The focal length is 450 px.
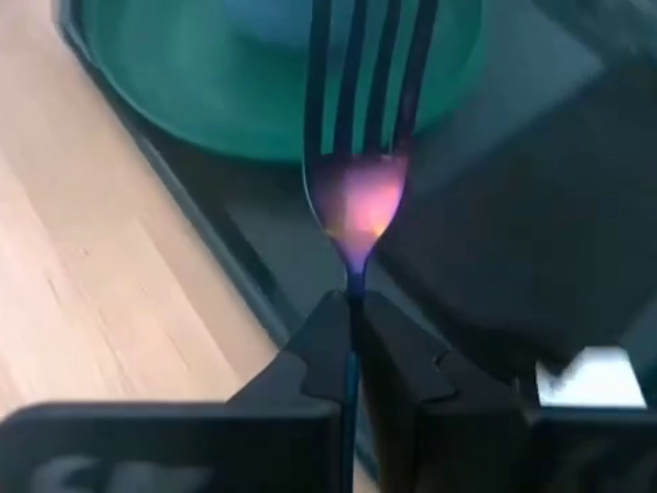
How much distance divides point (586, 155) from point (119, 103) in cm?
28.3

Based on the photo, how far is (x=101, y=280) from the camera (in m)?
0.232

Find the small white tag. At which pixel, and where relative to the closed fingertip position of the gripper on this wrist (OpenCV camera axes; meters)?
(586,373), offset (0.113, 0.040, 0.101)

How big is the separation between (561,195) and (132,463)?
277 mm

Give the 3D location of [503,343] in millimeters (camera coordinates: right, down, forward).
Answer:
(86, 47, 222)

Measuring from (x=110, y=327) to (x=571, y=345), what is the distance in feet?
0.751

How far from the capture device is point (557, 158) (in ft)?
0.900

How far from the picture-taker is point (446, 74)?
282mm

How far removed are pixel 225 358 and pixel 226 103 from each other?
0.523 ft

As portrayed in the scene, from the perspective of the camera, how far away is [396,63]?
106mm

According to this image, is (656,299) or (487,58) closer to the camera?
(656,299)

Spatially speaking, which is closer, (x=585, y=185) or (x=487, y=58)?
(x=585, y=185)

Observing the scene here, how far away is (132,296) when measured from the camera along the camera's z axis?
22.7cm

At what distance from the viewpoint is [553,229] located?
0.252 metres

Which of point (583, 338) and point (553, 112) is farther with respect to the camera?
point (553, 112)

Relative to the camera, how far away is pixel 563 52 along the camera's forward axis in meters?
0.323

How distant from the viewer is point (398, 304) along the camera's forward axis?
9.13 inches

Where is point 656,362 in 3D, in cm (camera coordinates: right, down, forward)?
(16.0, 5.7, 22.2)
